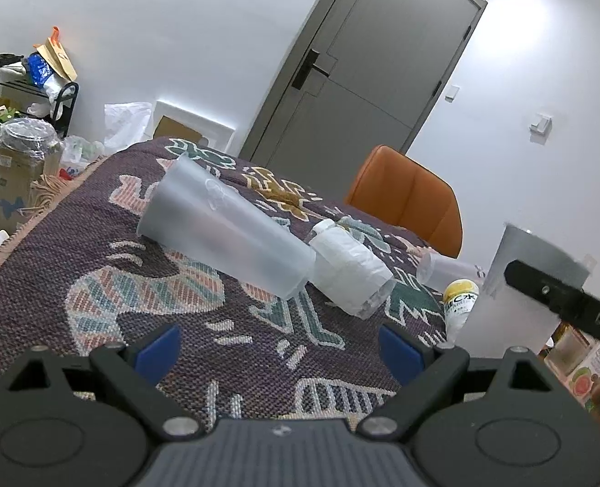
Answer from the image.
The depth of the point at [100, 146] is one hundred forty-eight centimetres.
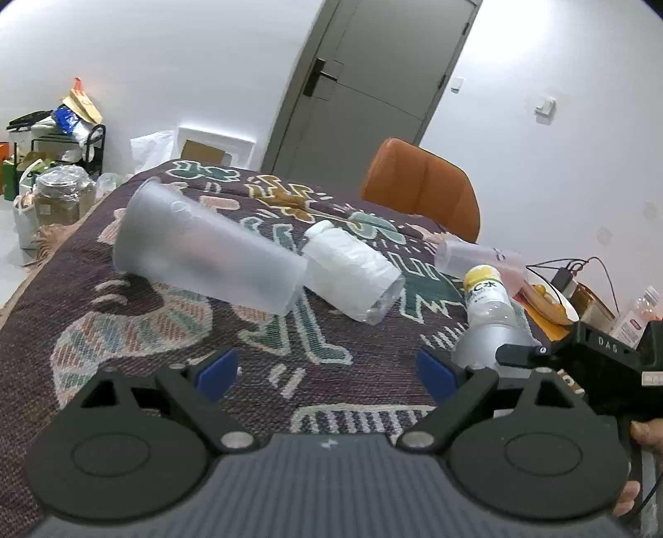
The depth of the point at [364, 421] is twenty-one centimetres.
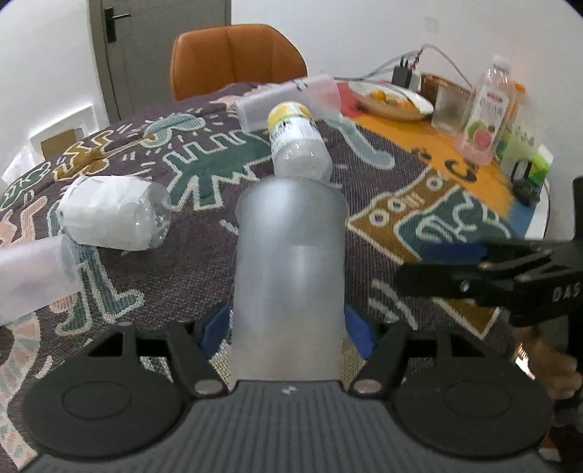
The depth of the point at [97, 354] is seven centimetres.
